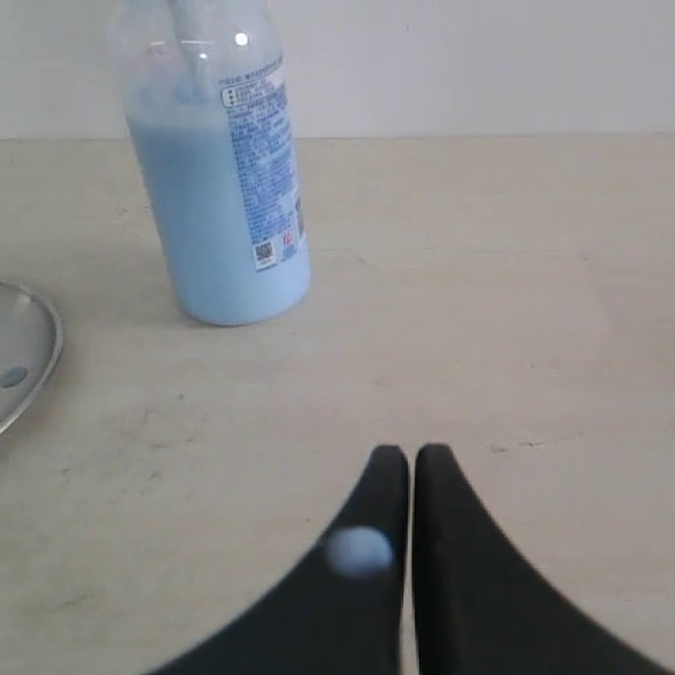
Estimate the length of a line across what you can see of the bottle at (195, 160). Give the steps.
Physical size ≈ 8.2 cm
Edges: (140, 168), (295, 146)
Apparent size = √((295 − 140)² + (168 − 146)²) = 157 px
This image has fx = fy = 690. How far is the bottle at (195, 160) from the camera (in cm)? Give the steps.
Distance = focal length × physical size / apparent size = 690 × 8.2 / 157 = 36.0 cm
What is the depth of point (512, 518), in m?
0.308
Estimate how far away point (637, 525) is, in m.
0.305
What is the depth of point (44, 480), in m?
0.334
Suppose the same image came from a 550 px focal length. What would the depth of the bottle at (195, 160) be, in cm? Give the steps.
Distance = focal length × physical size / apparent size = 550 × 8.2 / 157 = 28.7 cm
